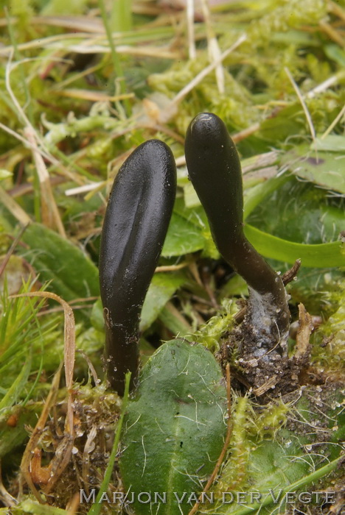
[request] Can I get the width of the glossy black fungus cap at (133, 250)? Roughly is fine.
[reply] Roughly 0.01 metres.
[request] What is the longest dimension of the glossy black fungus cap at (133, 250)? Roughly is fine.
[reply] Roughly 0.04 metres.
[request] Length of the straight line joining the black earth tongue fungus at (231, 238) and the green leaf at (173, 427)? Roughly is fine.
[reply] Roughly 0.03 metres.
